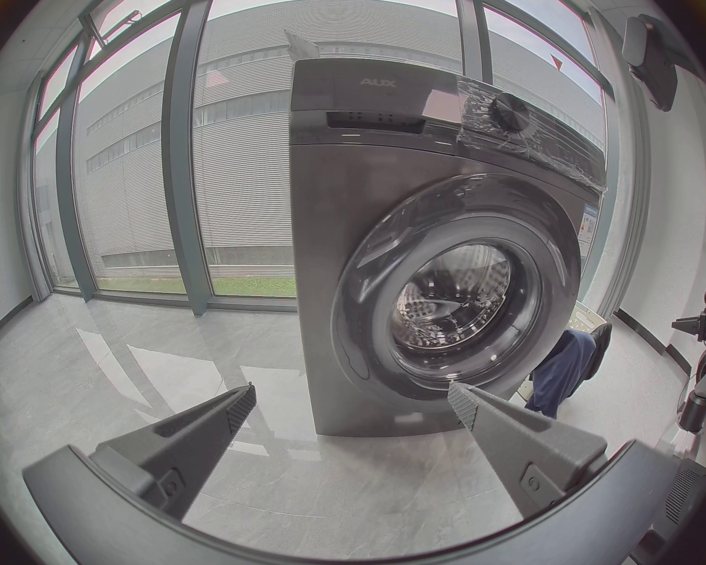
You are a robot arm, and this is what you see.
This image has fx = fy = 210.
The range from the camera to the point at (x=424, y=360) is forty-three centimetres.
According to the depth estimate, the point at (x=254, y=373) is seventy-three centimetres from the camera.
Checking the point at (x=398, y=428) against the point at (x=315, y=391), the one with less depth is the point at (x=315, y=391).
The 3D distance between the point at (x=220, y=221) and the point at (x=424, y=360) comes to one hundred fifteen centimetres.
